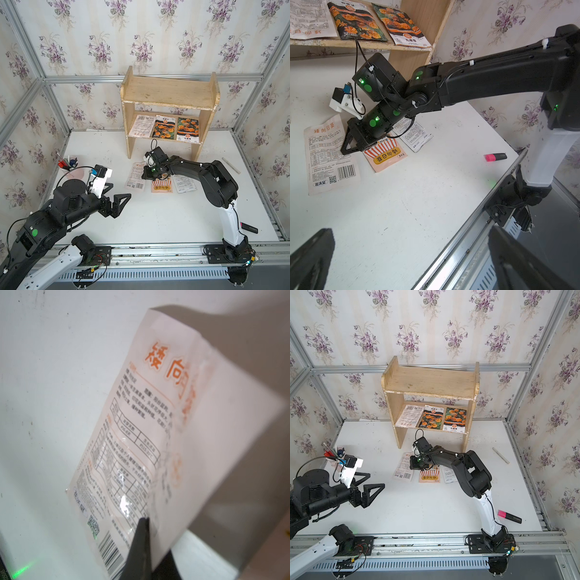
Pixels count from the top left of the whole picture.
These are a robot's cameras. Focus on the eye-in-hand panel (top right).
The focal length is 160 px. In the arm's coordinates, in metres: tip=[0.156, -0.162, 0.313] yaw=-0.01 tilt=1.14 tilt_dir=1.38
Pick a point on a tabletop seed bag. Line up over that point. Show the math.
Tabletop seed bag: at (328, 155)
Where the gripper would land: (358, 261)
Offset right in the image ≈ -0.113 m
Offset up in the image ≈ 0.208 m
Image right, in the arm's axes = (cos(yaw), sin(yaw)) = (cos(-0.01), sin(-0.01)) = (1.000, -0.010)
Image up, in the arm's axes = (-sin(yaw), cos(yaw)) = (0.010, 1.000)
Move = offset right × image right + offset up × image up = -0.113 × (1.000, -0.010) + 0.208 × (0.010, 1.000) = (-0.111, 0.209) m
Goal = tip + move = (0.156, -0.162) + (-0.111, 0.209) = (0.045, 0.047) m
Distance to move = √((-0.111)² + 0.209²) = 0.237 m
Lined up already (within 0.02 m)? 0.237 ≥ 0.02, so no
